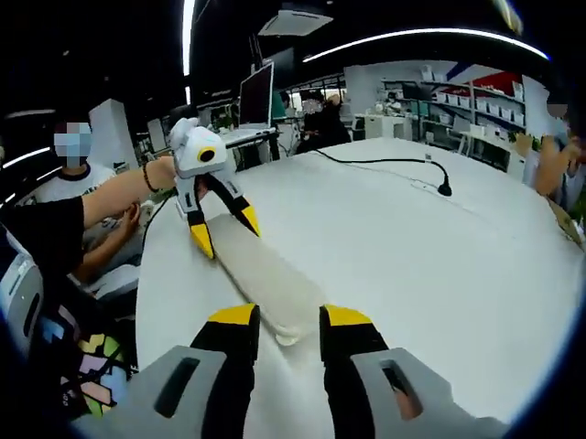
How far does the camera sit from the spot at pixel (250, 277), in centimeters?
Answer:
Around 19.2 cm.
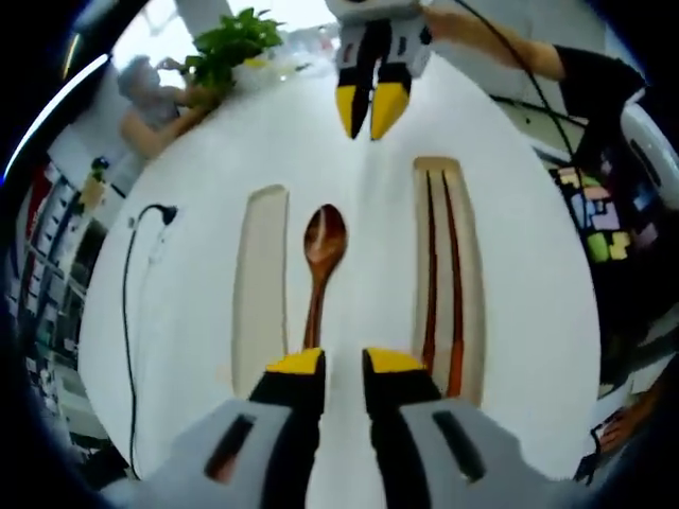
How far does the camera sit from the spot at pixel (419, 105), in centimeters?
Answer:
Around 30.2 cm.
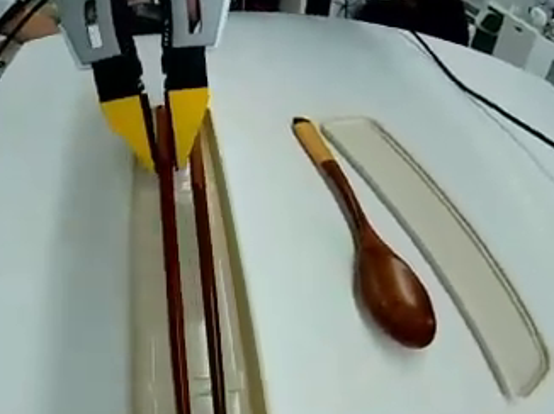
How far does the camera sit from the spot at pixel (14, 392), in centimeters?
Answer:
Around 11.0 cm.
